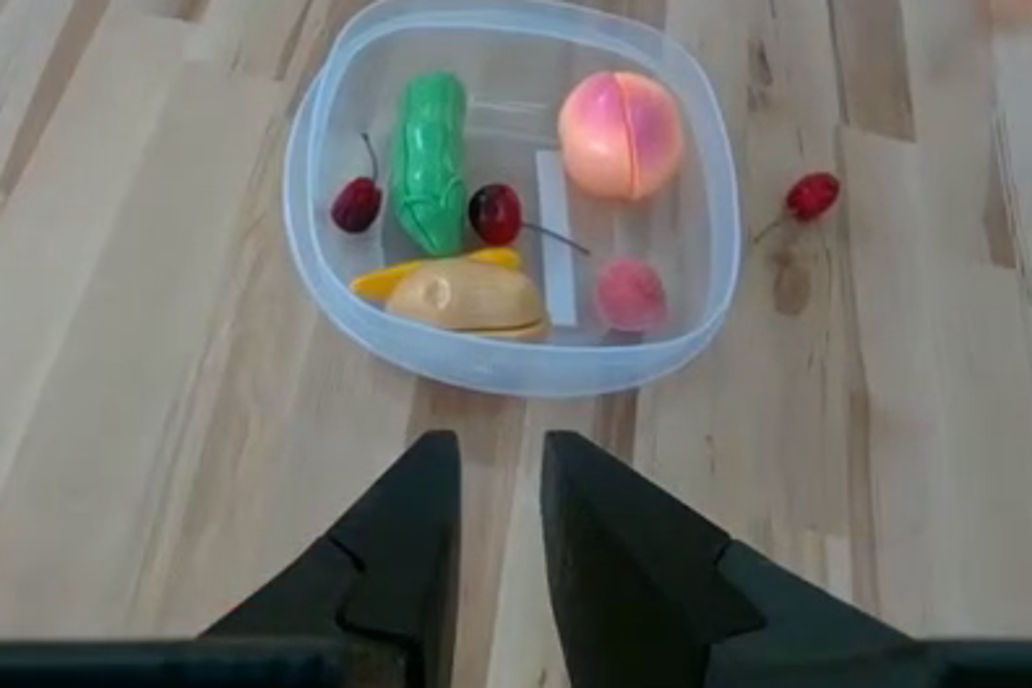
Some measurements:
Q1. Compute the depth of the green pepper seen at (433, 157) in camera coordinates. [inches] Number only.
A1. 13.0

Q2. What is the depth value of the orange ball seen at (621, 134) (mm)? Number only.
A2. 336

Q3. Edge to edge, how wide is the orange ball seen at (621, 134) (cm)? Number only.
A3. 5.0

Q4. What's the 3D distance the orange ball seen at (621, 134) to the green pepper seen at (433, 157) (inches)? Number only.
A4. 3.0

